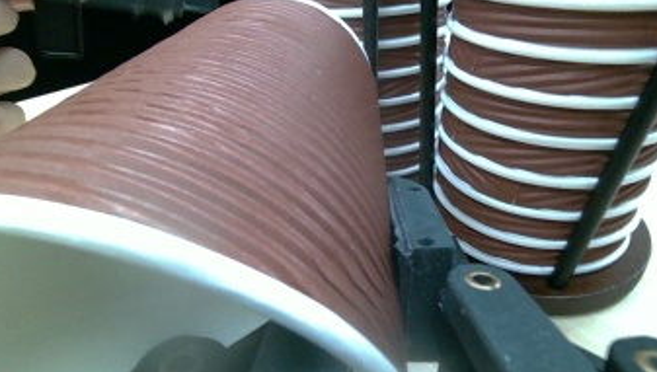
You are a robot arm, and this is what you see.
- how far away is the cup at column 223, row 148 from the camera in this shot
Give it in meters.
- 0.064 meters
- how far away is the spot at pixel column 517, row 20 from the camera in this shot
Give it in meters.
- 0.126 meters
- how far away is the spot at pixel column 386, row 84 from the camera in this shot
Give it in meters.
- 0.205 meters
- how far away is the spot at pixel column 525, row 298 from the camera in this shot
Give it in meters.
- 0.066 meters
